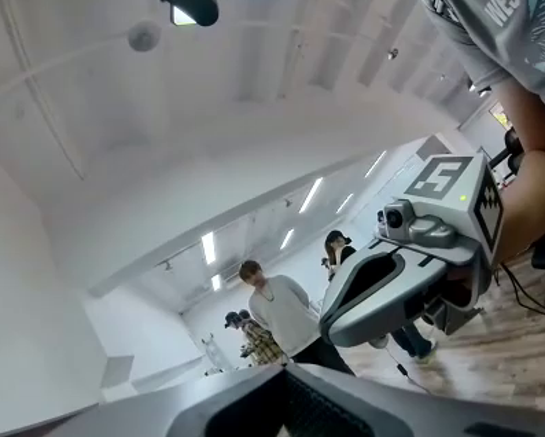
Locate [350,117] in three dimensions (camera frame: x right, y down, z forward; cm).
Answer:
(121.2, -165.7, 315.3)

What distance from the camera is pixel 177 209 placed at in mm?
1630

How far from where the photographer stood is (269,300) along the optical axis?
155.1 cm

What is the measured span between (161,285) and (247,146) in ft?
11.114

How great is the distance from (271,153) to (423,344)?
244.3 centimetres

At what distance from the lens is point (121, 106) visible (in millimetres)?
1631

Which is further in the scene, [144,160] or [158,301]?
[158,301]

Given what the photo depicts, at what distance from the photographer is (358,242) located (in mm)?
6756

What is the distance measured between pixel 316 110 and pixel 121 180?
262.4 centimetres

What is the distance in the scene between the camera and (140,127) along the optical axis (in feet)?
6.194

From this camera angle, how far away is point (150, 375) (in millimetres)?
1526

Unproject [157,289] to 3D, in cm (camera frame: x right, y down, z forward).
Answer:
(-246.0, 139.2, 387.9)

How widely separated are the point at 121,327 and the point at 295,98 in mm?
3457

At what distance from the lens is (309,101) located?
3.038 m

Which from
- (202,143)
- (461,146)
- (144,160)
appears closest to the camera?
(144,160)

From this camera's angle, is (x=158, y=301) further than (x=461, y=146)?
No

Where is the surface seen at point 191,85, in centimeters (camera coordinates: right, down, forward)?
(-83.3, -140.9, 201.0)

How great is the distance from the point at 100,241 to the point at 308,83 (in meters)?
3.506

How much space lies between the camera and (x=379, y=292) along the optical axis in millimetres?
137

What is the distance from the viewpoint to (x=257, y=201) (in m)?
1.934

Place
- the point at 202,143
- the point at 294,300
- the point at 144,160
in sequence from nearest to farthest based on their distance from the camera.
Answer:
1. the point at 294,300
2. the point at 144,160
3. the point at 202,143

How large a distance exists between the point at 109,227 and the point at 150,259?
0.426m

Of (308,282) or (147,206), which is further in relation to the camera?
(308,282)
